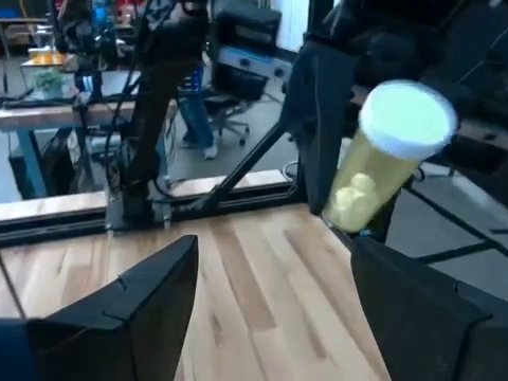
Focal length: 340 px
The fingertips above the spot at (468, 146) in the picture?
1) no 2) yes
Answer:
1
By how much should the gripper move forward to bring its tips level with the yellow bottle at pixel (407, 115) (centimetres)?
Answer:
1.7 cm
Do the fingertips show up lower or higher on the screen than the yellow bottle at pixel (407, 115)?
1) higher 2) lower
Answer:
2
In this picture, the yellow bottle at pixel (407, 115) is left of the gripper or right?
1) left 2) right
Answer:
2
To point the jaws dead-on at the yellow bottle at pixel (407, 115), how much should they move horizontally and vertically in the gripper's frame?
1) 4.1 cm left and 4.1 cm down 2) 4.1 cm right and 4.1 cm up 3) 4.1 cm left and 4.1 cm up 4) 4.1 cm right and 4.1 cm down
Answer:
2
